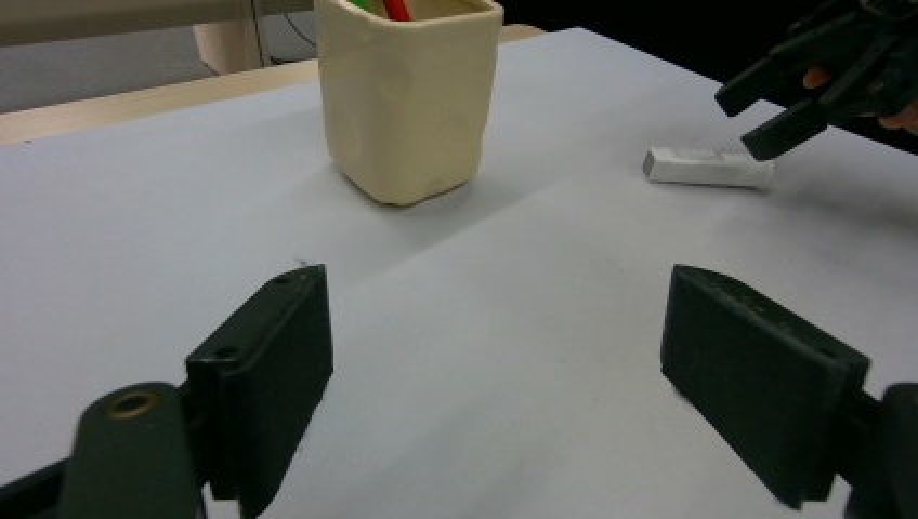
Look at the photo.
What distance separates the cup near (408, 98) from the tube near (706, 167) (inches)?
Answer:
9.1 inches
length the tube near (706, 167) please
Measure in inches.
Answer:
3.6 inches
In the real world, how wide is the tube near (706, 167) (inches)?
Answer:
1.0 inches
